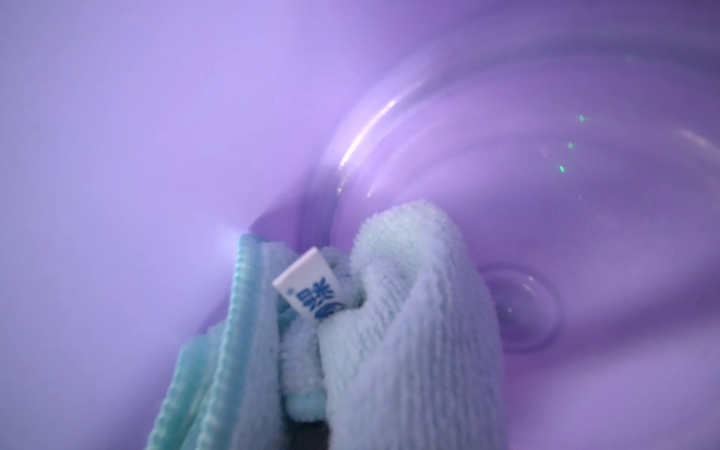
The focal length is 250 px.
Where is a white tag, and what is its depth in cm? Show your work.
Pixel: (308, 285)
Opposite edges: (292, 264), (334, 313)
Span in the image = √((334 - 292)² + (313 - 264)²) = 65 px
True span ≈ 2.0 cm
Depth = focal length × true span / span in the image = 250 × 2.0 / 65 = 7.7 cm
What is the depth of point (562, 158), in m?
0.080
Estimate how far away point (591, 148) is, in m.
0.078
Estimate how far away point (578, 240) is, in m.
0.086
